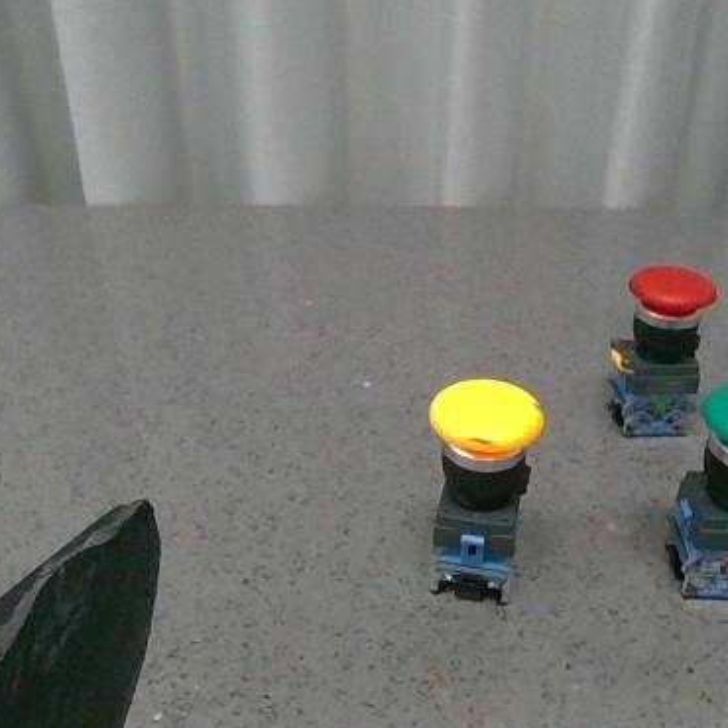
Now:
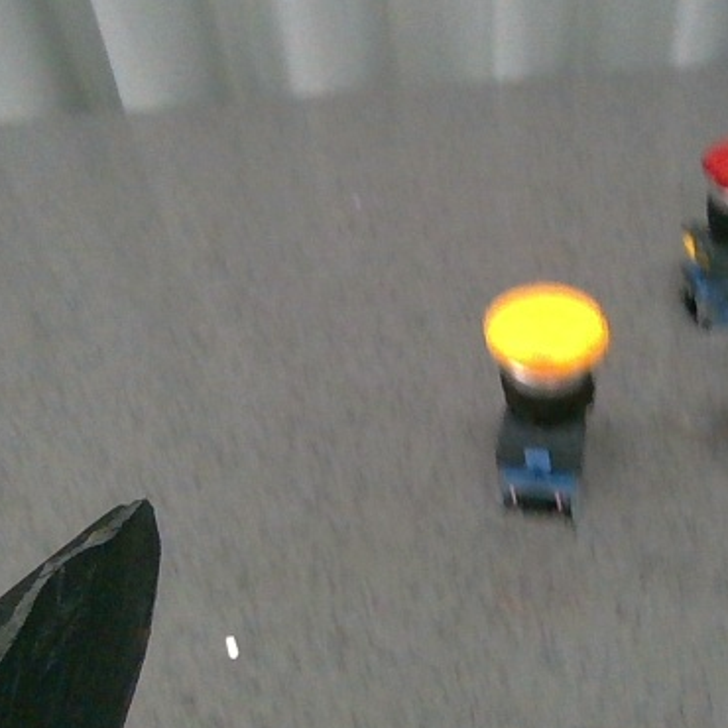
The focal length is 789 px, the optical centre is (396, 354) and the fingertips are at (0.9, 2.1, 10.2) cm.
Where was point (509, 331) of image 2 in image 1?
[453, 415]
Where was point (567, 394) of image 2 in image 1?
[504, 471]
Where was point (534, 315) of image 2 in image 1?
[476, 401]
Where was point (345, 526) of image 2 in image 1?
[281, 602]
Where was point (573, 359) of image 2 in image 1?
[510, 443]
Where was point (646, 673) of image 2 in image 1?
out of view
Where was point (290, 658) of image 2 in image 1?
out of view
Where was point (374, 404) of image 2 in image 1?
[315, 488]
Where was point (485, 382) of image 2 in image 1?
[423, 473]
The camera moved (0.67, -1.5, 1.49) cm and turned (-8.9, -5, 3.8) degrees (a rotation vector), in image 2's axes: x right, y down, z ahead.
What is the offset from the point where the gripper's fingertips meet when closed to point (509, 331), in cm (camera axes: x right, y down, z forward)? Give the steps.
In image 1: (453, 415)
Lens distortion: small
Without the rotation = (453, 415) rotated by (8.9, 5, -3.8) degrees = (523, 286)
Shift in y = 286 - 331 = -45 px
Pixels from centre = 286 - 354 = -68 px
Depth = (focal length · move down - pixels from centre · move ahead) / shift = (789 · (-1.5) - (-68) · 1.49) / (-45) = (-1183.5 - (-101.32)) / (-45) = -1082.18 / (-45) = 24.0 cm
Right of the camera = (x - centre x) · depth / focal length = (509 - 396) · 24.0 / 789 = 3.4 cm
Down from the camera = (y - centre y) · depth / focal length = (331 - 354) · 24.0 / 789 = -0.7 cm
Offset = (right, down, depth) - fingertips = (3.4, -0.7, 24.0) - (0.9, 2.1, 10.2) = (2.5, -2.8, 13.8) cm
Between the fingers? no
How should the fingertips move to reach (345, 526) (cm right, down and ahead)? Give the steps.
In image 1: (281, 602)
Lens distortion: small
Without the rotation = (281, 602) rotated by (8.9, 5, -3.8) degrees = (365, 476)
Shift in y = 476 - 526 = -50 px
Pixels from centre = 476 - 354 = 122 px
Depth = (focal length · move down - pixels from centre · move ahead) / shift = (789 · (-1.5) - 122 · 1.49) / (-50) = (-1183.5 - 181.78) / (-50) = -1365.28 / (-50) = 27.3 cm
Right of the camera = (x - centre x) · depth / focal length = (345 - 396) · 27.3 / 789 = -1.8 cm
Down from the camera = (y - centre y) · depth / focal length = (526 - 354) · 27.3 / 789 = 6.0 cm
Offset = (right, down, depth) - fingertips = (-1.8, 6.0, 27.3) - (0.9, 2.1, 10.2) = (-2.7, 3.9, 17.1) cm
Between the fingers? no
